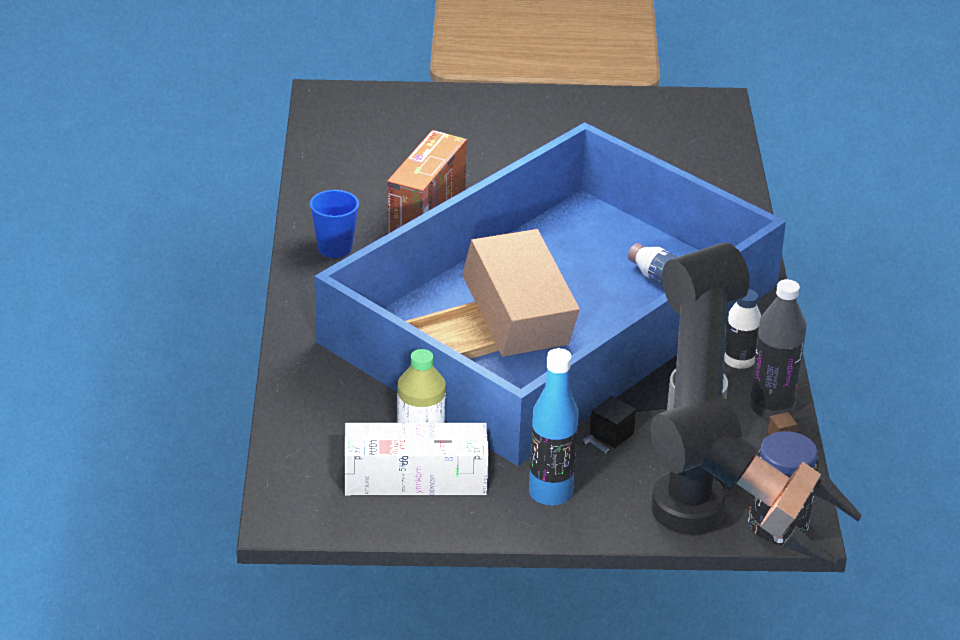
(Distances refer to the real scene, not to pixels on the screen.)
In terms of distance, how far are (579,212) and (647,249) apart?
19.6cm

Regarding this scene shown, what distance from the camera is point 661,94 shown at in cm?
376.7

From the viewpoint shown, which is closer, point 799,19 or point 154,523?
point 154,523

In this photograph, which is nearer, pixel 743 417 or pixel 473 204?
pixel 743 417

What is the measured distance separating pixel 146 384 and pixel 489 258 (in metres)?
1.119

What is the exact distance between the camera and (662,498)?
2.855 metres

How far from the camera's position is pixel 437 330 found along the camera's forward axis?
3.187 metres

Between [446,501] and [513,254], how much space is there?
443 mm

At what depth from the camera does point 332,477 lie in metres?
2.924

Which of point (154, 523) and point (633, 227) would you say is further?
point (154, 523)

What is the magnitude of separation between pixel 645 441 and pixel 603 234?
50.8cm

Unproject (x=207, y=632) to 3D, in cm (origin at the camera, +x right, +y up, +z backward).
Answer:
(-44.7, -51.2, -352.0)

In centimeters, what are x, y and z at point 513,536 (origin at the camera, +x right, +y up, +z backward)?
(4.4, -28.6, -283.9)

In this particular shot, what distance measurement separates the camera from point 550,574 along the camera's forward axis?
143.82 inches

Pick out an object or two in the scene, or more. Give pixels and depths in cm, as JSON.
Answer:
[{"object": "box", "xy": [426, 178], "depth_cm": 333.8}]

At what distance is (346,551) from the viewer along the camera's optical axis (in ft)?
9.217

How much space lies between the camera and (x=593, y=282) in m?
3.302

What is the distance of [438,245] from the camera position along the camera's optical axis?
327.0 centimetres
